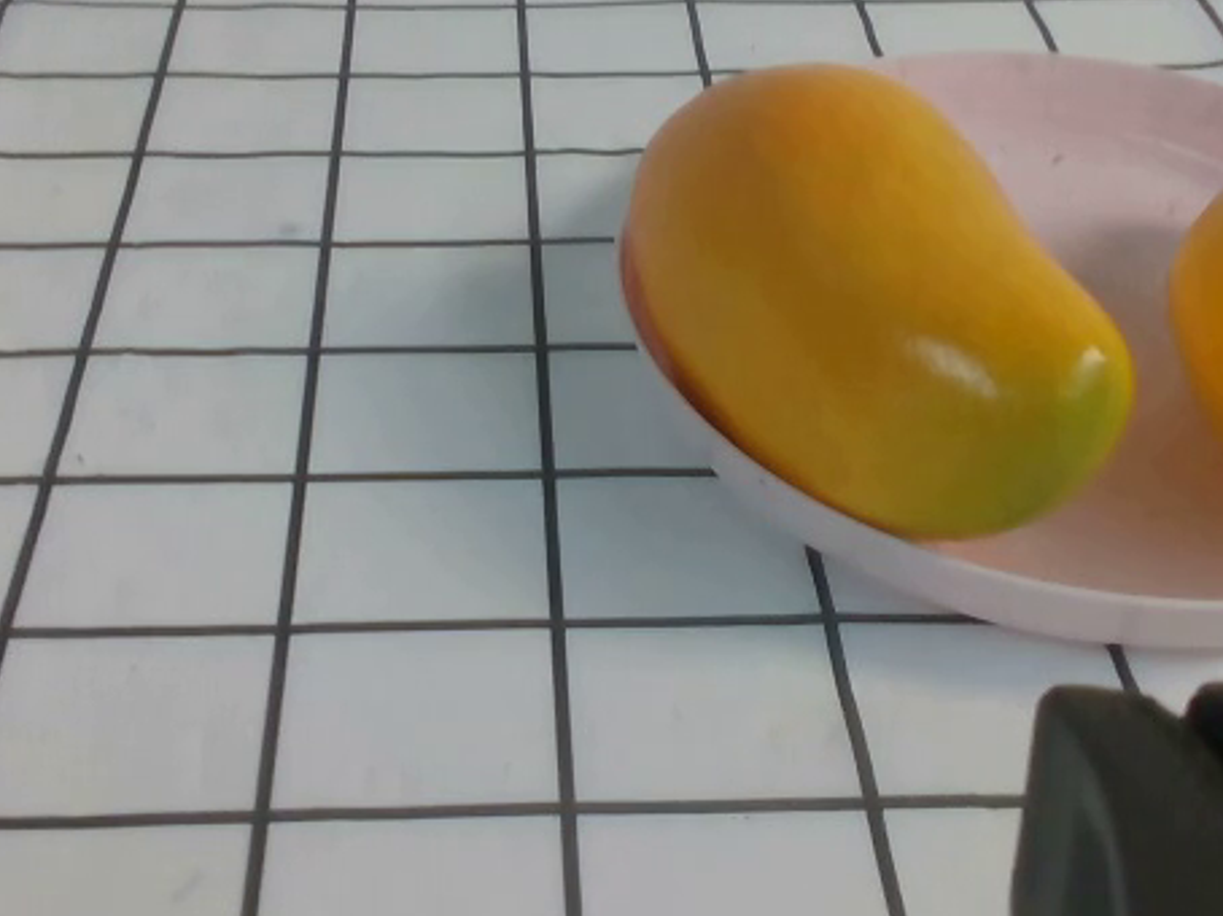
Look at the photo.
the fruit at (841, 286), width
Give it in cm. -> 6.2 cm.
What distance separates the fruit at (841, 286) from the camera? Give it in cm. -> 26.8 cm.
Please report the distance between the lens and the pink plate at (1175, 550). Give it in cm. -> 29.7 cm.
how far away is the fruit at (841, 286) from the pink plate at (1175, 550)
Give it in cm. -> 8.5 cm.
